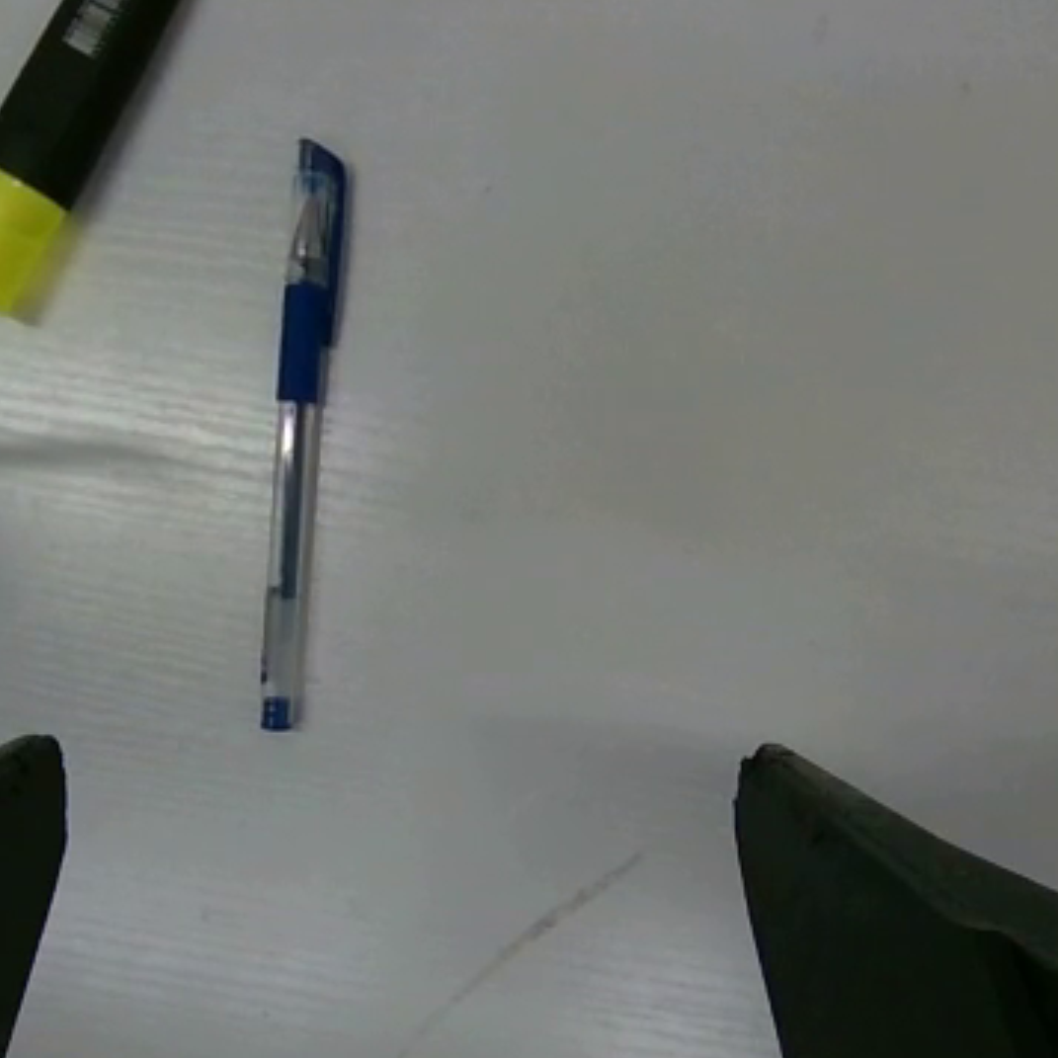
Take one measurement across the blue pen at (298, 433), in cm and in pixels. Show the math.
Actual size: about 14.7 cm
Endpoints: (271, 730), (325, 149)
Apparent size = sqrt((325 - 271)^2 + (730 - 149)^2) = 584 px
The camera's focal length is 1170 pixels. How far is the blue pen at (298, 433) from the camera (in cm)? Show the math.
Depth = focal length * actual size / apparent size = 1170 * 14.7 / 584 = 29.5 cm
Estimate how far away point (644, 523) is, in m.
0.293
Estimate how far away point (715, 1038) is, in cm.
29.9
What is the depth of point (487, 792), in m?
0.300
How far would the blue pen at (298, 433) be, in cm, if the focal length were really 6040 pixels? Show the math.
Depth = focal length * actual size / apparent size = 6040 * 14.7 / 584 = 152.0 cm
